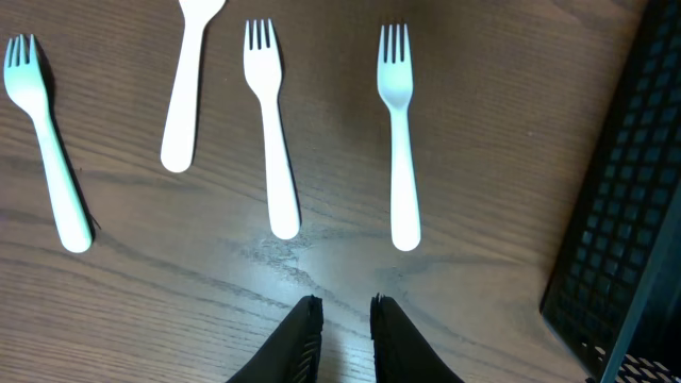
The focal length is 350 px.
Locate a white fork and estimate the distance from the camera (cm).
401,138, 25.5 centimeters
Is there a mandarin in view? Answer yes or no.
no
